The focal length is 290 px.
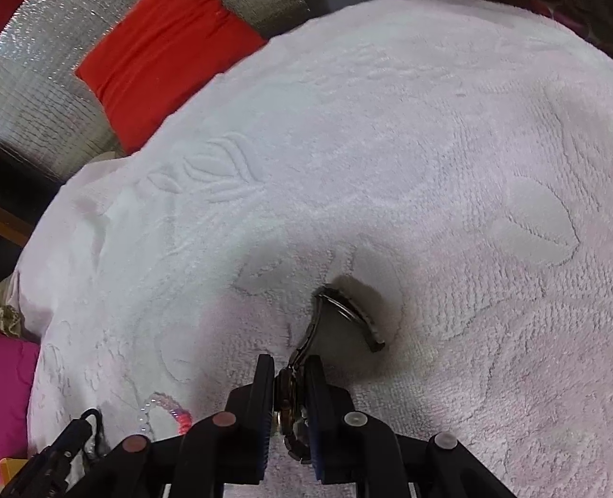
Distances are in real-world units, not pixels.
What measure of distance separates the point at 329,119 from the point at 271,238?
4.16 inches

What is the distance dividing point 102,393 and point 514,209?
1.107ft

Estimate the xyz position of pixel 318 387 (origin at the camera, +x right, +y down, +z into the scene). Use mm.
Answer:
(5, 45, 88)

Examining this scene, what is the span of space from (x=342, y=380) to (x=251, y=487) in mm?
74

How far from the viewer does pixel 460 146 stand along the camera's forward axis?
0.479 feet

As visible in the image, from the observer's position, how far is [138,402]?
168 mm

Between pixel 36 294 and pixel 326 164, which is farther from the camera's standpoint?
pixel 36 294

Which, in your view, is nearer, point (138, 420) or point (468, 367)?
point (468, 367)

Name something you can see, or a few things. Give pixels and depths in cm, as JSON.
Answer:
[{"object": "metal watch", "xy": [348, 312], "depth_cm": 13.1}, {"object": "towel", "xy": [471, 189], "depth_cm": 13.3}]

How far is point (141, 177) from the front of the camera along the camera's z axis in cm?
35.7

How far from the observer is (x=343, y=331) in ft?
0.43

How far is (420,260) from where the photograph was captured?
0.425 ft

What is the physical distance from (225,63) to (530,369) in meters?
0.67

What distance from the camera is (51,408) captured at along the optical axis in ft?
0.83

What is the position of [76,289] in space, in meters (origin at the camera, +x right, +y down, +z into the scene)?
(-0.346, 0.050, 0.341)

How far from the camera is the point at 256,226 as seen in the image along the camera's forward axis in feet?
0.61

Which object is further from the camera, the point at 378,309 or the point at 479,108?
the point at 479,108

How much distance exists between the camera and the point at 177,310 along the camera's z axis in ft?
0.60
